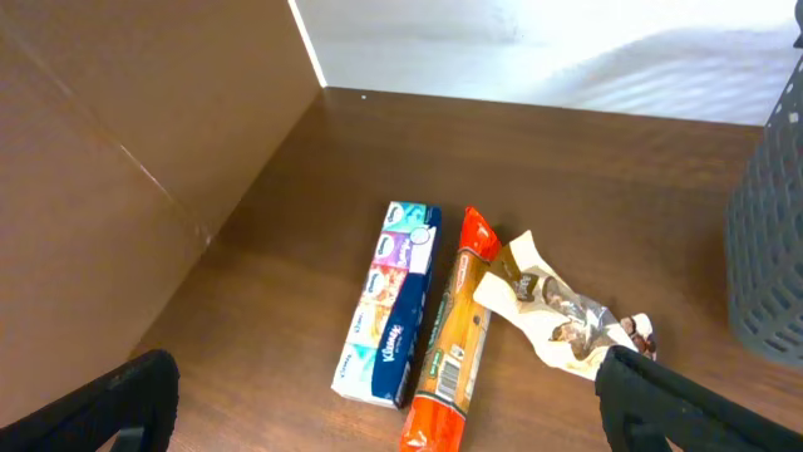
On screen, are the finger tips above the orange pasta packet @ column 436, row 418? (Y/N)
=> Y.
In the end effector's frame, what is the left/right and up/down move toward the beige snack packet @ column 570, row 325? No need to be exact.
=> In the end effector's frame, pointing the fingers straight at the beige snack packet @ column 570, row 325 calls for a shift of 19 cm right and 23 cm down.
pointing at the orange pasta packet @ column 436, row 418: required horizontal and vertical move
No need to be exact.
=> 3 cm right and 28 cm down to line up with the orange pasta packet @ column 436, row 418.
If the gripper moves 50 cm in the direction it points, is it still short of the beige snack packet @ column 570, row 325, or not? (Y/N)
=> N
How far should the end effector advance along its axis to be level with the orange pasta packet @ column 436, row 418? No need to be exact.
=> Roughly 21 cm ahead of the tips.
